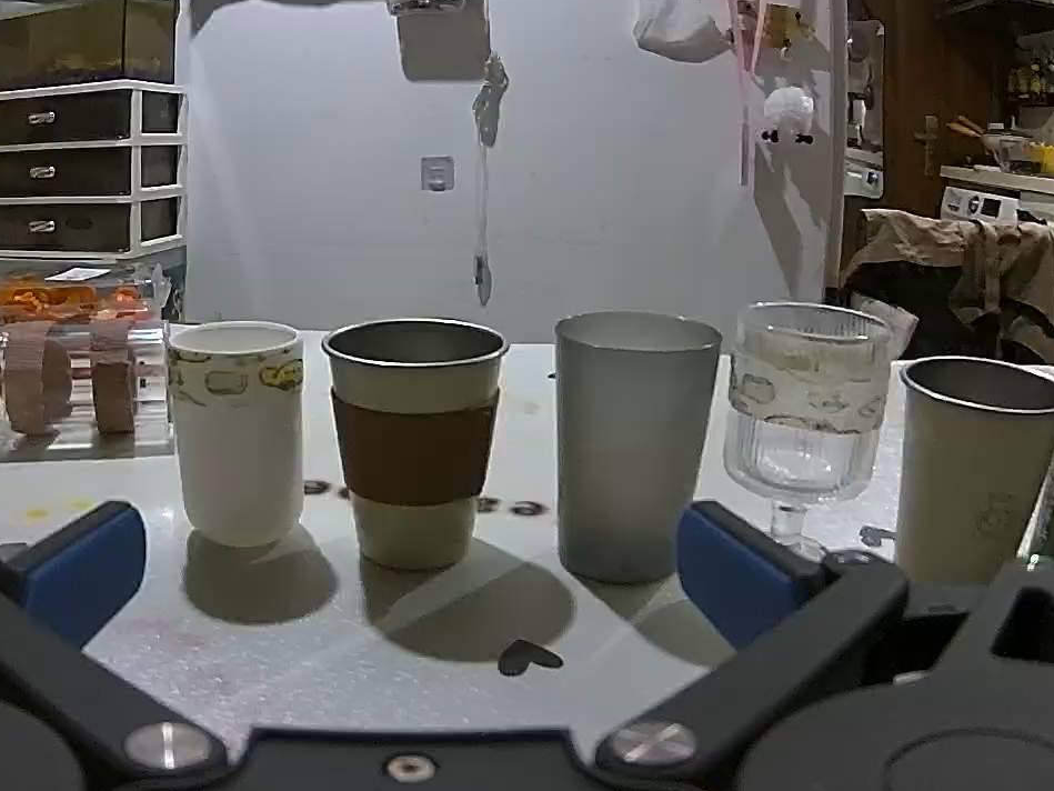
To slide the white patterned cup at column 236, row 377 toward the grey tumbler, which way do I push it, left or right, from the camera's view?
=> Right.
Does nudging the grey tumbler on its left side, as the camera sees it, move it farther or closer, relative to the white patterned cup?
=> Farther.
